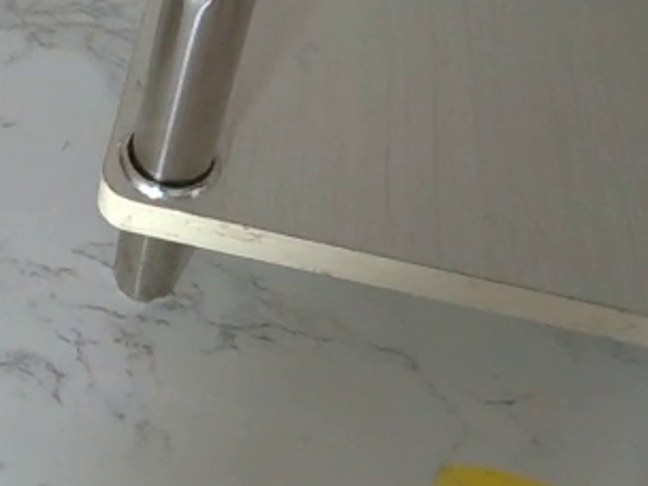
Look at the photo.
1. Guess how far the surface at (461,484) is from the lens.
The surface at (461,484) appears at a camera distance of 88 millimeters.
2. Which object, the surface at (418,192) or the surface at (5,128), has more distance to the camera?
Measured from the camera, the farther of the surface at (418,192) and the surface at (5,128) is the surface at (5,128).
3. What's the camera depth reading for the surface at (173,399)?
The estimated depth of the surface at (173,399) from the camera is 278 millimeters.
4. From this vantage point, how far off is the surface at (320,412)?
The z-distance from the camera to the surface at (320,412) is 294 millimeters.
5. In three-dimensional space, how far apart are the surface at (67,299) and the surface at (461,484)?
distance from the surface at (67,299) to the surface at (461,484) is roughly 225 millimeters
6. What's the camera's distance to the surface at (67,299)?
The camera sees the surface at (67,299) at a depth of 287 millimeters.
